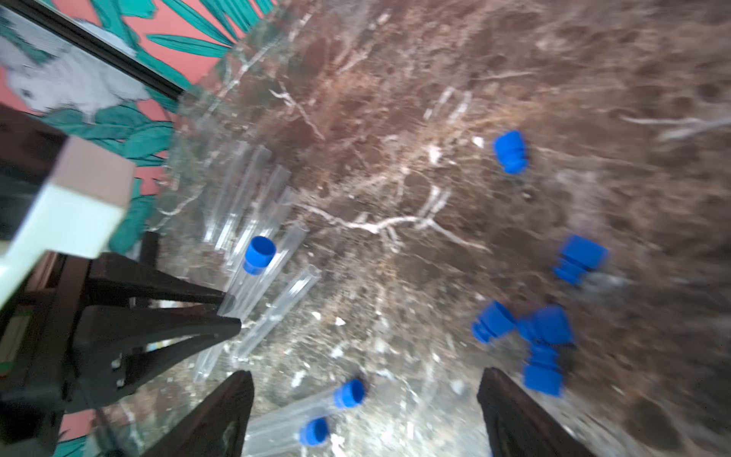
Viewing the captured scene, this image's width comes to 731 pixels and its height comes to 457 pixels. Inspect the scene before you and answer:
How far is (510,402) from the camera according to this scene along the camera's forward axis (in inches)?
2.89

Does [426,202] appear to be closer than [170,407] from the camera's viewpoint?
Yes

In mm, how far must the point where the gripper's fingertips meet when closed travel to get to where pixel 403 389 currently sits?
91

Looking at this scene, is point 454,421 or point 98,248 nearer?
point 98,248

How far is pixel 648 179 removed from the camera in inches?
4.78

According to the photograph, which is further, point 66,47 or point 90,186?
point 66,47

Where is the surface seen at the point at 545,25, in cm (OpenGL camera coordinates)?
(11.8, 12.4, -16.3)

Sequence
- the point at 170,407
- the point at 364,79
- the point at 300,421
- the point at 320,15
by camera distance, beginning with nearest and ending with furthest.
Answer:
1. the point at 300,421
2. the point at 364,79
3. the point at 320,15
4. the point at 170,407

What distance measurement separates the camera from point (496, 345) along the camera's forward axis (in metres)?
0.14

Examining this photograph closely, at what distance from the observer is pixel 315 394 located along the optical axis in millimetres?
209

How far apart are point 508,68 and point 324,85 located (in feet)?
0.64

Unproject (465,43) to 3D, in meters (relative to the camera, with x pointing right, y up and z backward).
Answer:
(0.079, 0.137, -0.196)

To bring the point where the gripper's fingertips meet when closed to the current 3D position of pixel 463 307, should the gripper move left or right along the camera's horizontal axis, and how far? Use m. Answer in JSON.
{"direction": "right", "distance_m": 0.062}

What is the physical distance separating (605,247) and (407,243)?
0.354ft

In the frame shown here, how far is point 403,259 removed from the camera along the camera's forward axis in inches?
7.45

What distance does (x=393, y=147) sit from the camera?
21.6 centimetres

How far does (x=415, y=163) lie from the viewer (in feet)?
0.66

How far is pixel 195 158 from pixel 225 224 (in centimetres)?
23.0

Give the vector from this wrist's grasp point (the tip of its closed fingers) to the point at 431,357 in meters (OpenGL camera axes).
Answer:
(0.044, -0.022, -0.068)

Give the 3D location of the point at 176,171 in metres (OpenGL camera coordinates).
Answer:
(-0.407, 0.129, -0.562)

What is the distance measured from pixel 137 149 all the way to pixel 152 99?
0.13 m

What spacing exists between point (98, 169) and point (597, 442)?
224mm

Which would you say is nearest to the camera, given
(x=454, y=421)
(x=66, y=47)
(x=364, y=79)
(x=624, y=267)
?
(x=624, y=267)

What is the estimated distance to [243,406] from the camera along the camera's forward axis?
0.09 metres

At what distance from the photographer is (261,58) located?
16.32 inches

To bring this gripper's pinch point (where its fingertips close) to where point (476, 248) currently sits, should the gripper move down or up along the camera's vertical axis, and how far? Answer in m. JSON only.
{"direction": "up", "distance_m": 0.042}

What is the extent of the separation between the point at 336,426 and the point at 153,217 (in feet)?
2.10
